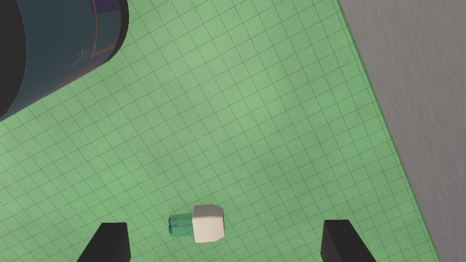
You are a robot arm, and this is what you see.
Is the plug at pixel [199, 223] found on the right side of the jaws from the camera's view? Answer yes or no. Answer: No
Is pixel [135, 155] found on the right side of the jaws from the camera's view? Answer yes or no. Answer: No
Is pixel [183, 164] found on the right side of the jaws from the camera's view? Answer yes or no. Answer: No
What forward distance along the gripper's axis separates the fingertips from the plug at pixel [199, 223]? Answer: About 7.9cm
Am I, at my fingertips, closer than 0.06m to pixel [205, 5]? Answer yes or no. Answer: No
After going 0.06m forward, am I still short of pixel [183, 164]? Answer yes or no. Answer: Yes
